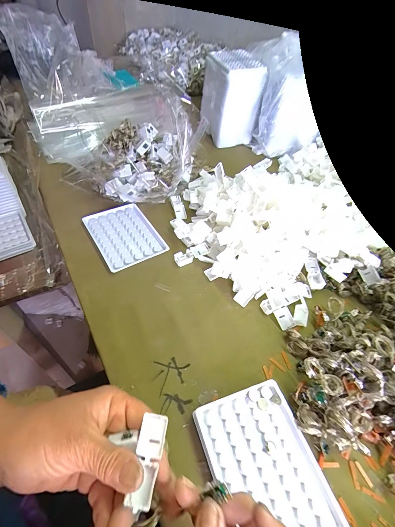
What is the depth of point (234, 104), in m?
0.58
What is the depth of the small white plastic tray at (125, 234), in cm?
42.3
